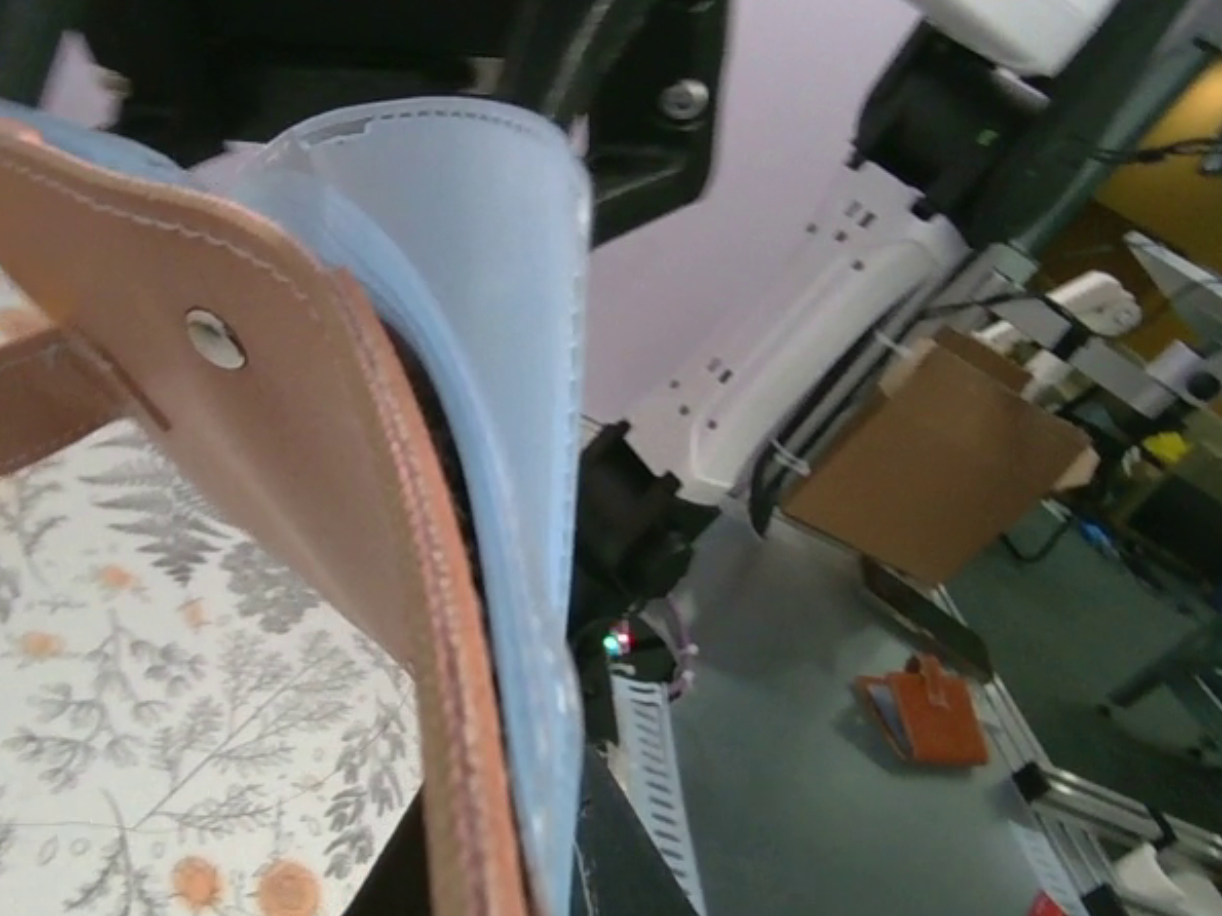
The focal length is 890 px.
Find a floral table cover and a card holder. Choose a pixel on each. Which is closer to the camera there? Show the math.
Floral table cover: pixel (27, 740), depth ≈ 37.2 cm
Card holder: pixel (917, 699), depth ≈ 71.7 cm
Comparison: 37.2 < 71.7
Closer to the camera: floral table cover
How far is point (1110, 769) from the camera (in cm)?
275.1
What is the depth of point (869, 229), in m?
0.444
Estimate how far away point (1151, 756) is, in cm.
298.5
